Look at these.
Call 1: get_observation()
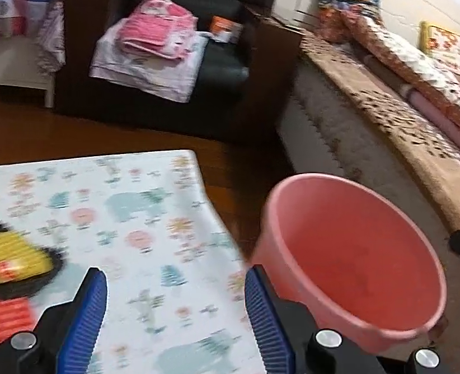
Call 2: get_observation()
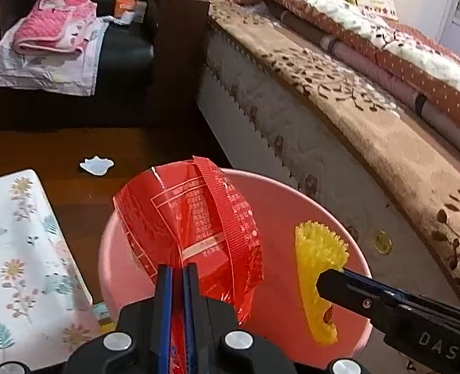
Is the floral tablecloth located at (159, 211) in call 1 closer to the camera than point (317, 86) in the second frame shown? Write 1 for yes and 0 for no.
1
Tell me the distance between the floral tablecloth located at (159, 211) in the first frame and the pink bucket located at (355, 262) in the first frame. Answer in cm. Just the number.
28.4
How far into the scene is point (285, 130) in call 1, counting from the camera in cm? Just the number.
137.4
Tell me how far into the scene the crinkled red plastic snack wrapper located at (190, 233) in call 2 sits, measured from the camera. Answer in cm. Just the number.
13.1
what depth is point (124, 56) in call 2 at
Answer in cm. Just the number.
109.1
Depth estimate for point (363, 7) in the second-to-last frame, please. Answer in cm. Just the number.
154.5
